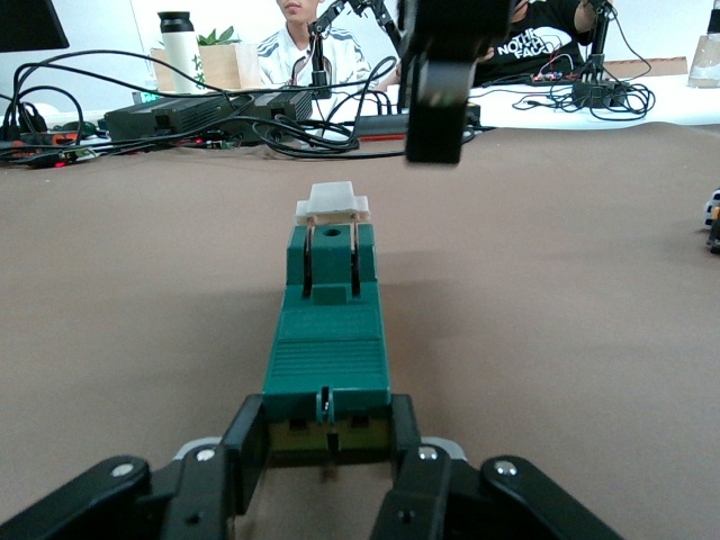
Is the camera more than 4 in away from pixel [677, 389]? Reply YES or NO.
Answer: YES
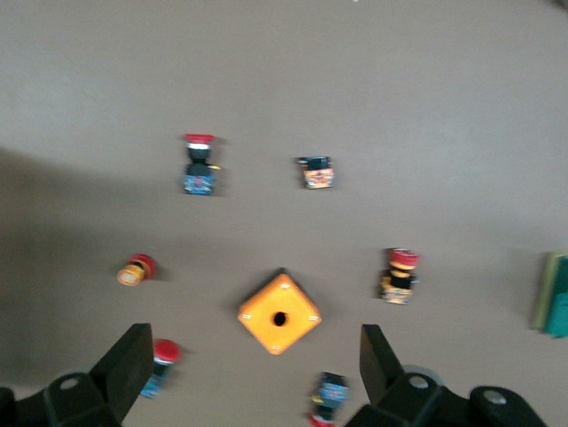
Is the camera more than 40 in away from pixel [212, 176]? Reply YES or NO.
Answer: NO
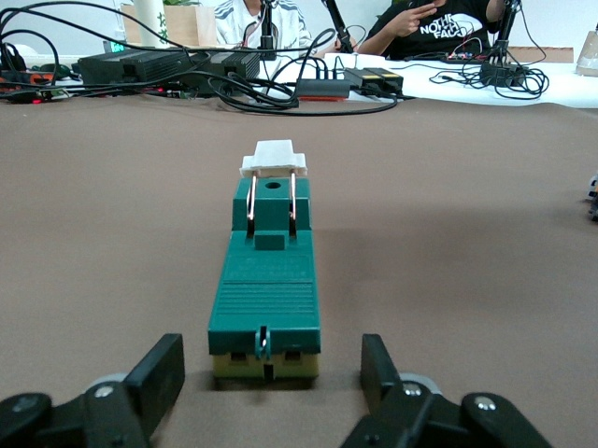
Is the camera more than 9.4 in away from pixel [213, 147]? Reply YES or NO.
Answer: YES
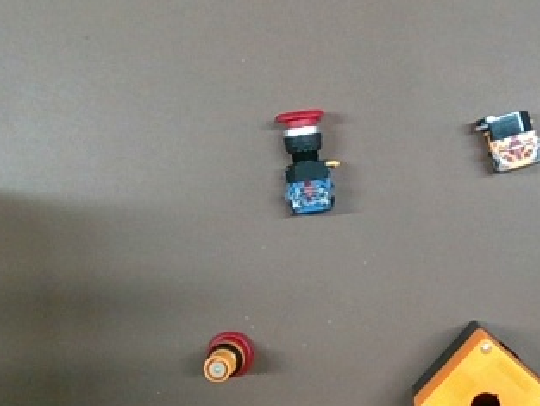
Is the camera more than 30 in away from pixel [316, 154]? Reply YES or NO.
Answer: NO
